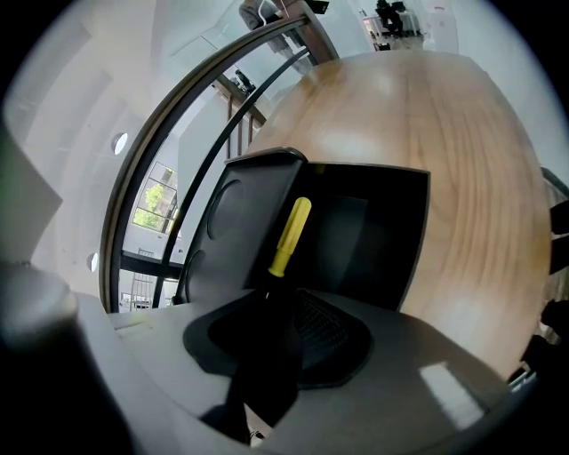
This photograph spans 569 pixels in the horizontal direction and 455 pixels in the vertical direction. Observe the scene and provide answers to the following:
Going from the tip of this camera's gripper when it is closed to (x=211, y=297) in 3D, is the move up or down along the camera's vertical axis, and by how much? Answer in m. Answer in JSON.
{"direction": "down", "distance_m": 0.028}

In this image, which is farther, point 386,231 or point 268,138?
point 268,138

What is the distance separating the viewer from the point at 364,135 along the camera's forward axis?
0.159 metres

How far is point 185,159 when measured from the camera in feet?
5.123

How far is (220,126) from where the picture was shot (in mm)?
1530

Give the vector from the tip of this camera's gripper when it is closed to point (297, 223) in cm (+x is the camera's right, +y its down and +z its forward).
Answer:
(1.9, -5.5, 0.7)

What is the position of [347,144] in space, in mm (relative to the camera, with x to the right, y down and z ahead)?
(96, -122, 172)

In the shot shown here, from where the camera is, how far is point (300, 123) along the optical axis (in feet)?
0.841

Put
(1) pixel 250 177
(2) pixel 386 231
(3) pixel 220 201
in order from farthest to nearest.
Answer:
(3) pixel 220 201 > (1) pixel 250 177 > (2) pixel 386 231

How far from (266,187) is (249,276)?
0.275 ft

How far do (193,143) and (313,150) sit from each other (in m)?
2.132

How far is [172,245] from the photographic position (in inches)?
16.58

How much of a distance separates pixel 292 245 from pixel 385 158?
158mm

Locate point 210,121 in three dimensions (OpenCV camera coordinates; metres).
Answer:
(-1.022, -1.478, 1.478)

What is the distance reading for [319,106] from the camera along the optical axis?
0.244 meters

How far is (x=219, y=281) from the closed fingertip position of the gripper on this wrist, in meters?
0.063

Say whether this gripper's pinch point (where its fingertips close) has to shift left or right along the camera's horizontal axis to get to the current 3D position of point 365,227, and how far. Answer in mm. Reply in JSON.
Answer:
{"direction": "right", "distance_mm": 88}

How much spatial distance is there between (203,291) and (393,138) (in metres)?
0.317

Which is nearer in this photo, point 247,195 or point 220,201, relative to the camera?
point 247,195

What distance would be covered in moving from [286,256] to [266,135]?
0.351 m

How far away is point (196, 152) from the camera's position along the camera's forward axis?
5.001 ft

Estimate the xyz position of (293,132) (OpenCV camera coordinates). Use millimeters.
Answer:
(24, -202, 258)

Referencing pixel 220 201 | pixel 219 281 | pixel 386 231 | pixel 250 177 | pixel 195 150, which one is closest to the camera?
pixel 386 231

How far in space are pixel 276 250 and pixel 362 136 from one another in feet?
0.664

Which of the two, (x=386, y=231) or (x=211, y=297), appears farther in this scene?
(x=211, y=297)

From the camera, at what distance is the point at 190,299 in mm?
154

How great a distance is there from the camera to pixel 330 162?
101mm
